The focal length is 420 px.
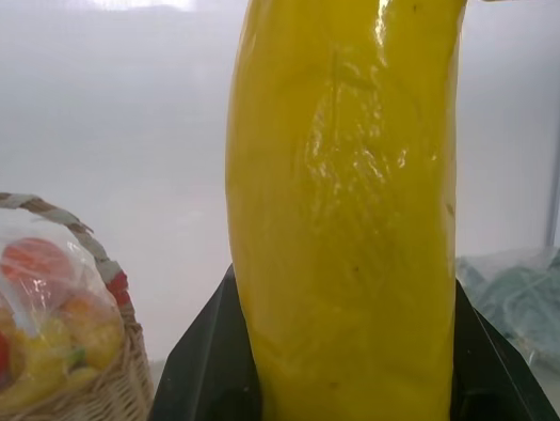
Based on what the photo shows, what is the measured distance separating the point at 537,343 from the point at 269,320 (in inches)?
20.49

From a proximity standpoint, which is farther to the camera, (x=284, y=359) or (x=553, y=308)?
(x=553, y=308)

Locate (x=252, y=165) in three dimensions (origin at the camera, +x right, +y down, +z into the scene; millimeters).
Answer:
(-4, -6, 61)

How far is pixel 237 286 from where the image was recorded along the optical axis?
6.7 cm

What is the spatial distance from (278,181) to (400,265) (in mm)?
20

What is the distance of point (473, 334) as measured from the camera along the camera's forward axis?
6.5cm

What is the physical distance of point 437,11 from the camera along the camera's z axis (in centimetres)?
5.8

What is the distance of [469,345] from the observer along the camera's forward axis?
63 millimetres

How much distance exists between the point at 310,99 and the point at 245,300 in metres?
0.031

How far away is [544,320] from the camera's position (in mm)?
482

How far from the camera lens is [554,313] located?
0.485 metres

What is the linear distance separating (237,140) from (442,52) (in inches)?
1.26

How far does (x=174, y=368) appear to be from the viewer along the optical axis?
6.0 centimetres

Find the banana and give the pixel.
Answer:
(345,134)

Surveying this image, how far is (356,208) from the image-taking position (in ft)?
0.180

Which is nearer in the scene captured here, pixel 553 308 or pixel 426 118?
pixel 426 118

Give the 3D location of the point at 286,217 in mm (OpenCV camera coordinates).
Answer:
(1, 1, 57)
